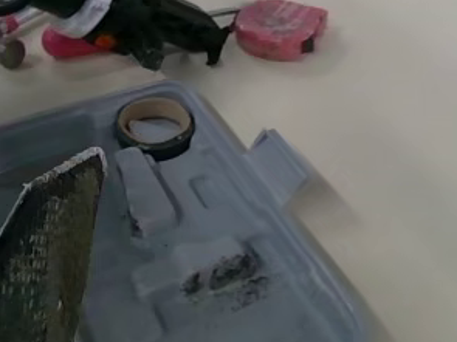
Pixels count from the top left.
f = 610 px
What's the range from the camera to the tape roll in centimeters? 32.9 centimetres.
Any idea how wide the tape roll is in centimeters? 4.2 centimetres.
